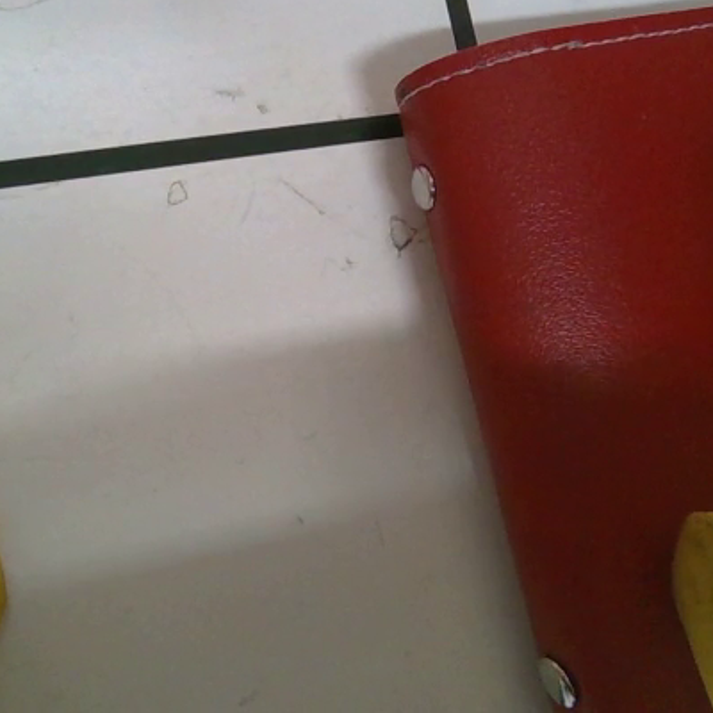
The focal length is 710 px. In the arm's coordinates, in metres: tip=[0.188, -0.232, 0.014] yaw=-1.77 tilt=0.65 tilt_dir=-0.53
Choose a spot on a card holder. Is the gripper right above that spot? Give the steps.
Card holder: at (608, 287)
Going straight down, the gripper lands at: (313, 533)
Offset right in the image ≈ 0.038 m
Offset up in the image ≈ 0.035 m
Image right, in the arm's axes = (cos(yaw), sin(yaw)) = (cos(-1.77), sin(-1.77)) = (-0.198, -0.980)
Image up, in the arm's axes = (-sin(yaw), cos(yaw)) = (0.980, -0.198)
Move = offset right × image right + offset up × image up = 0.038 × (-0.198, -0.980) + 0.035 × (0.980, -0.198) = (0.027, -0.044) m
Goal = tip + move = (0.188, -0.232) + (0.027, -0.044) = (0.215, -0.276) m
Length of the move = √(0.027² + (-0.044)²) = 0.052 m
Lined up (within 0.02 m)? 0.052 ≥ 0.02, so no
